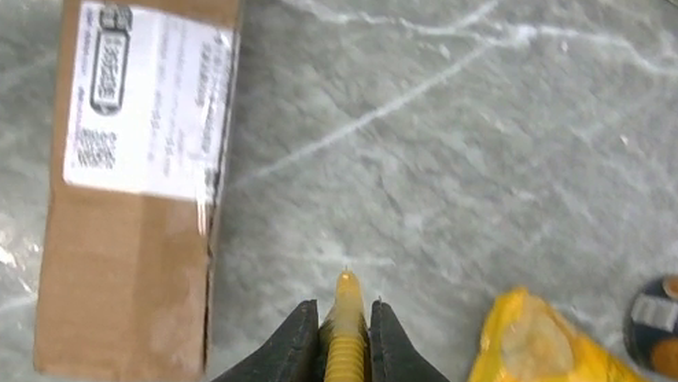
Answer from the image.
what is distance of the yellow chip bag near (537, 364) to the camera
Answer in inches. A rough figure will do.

It's about 13 inches away.

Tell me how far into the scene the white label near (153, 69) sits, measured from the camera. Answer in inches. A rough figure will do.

Depth: 9 inches.

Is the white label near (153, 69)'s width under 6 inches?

Yes.

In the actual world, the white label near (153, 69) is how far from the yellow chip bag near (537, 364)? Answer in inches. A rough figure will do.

I'd say 10 inches.

